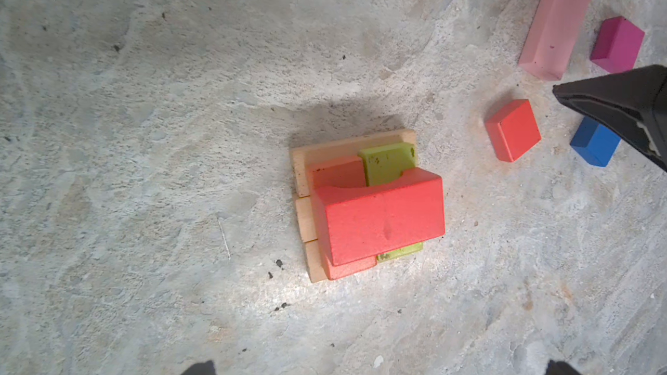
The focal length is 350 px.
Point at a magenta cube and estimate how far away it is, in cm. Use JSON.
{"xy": [620, 37], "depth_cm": 26.1}
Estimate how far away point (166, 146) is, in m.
0.175
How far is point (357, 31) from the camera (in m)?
0.203
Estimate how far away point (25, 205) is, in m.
0.159
